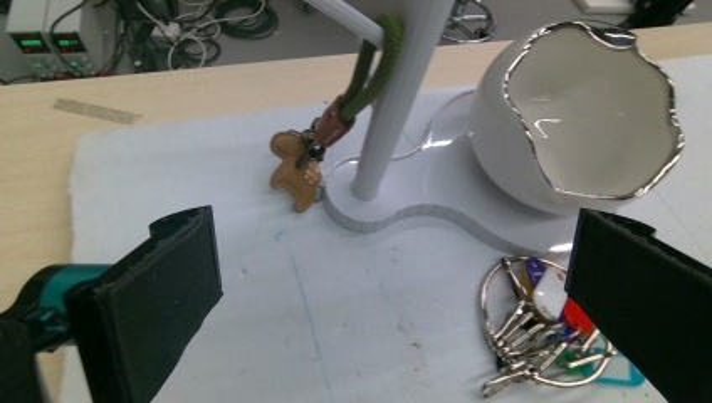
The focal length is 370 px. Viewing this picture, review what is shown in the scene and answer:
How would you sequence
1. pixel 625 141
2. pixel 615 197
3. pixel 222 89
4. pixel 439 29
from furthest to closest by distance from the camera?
pixel 222 89 → pixel 625 141 → pixel 615 197 → pixel 439 29

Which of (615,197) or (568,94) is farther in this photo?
(568,94)

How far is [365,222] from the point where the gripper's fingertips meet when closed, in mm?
144

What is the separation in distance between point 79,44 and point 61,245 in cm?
105.4

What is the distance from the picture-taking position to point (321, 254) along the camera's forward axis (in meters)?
0.252

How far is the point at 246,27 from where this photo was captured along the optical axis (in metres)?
1.314

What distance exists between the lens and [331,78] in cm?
36.7

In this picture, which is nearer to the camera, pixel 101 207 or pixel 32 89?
pixel 101 207

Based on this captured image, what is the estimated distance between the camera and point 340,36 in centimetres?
139.1

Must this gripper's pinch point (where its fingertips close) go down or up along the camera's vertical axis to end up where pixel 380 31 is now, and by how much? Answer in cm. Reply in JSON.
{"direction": "up", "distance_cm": 7.7}

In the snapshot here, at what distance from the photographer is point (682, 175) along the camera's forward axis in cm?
35.4

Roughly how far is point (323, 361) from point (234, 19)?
1.375 meters

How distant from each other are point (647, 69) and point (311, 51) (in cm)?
122.1

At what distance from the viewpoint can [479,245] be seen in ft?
0.907

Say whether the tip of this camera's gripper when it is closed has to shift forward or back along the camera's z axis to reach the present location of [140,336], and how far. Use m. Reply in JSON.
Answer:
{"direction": "back", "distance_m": 0.053}

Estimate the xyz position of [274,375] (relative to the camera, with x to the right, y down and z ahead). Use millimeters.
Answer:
(-48, 101, 211)

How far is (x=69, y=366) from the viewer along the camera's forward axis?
0.197m

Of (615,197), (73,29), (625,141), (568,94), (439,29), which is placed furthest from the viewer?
(73,29)

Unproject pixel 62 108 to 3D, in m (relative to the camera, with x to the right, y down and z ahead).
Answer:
(-0.242, -0.077, 0.299)

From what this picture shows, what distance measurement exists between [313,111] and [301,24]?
48.63 inches

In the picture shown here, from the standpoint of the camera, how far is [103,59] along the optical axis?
1111 mm

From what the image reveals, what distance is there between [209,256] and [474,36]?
150.7 cm

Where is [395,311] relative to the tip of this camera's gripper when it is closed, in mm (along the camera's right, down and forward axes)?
(16, 65, 128)

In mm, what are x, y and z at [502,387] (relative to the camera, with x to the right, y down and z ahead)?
(92, 116, 227)

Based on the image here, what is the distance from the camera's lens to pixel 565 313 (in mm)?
241

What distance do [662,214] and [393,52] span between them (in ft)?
1.049

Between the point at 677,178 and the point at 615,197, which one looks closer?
the point at 615,197
